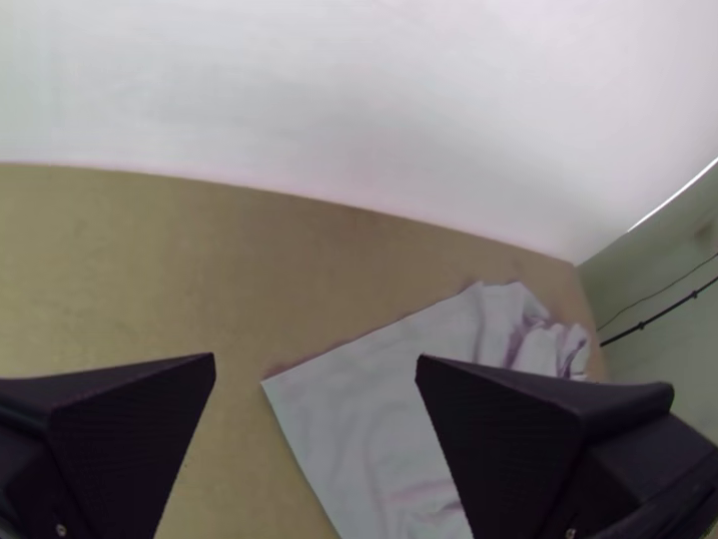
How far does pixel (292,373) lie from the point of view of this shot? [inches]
10.4 inches

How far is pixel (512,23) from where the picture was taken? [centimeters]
23.1 centimeters

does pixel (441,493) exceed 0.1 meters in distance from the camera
yes

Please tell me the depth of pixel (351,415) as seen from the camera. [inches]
10.6 inches

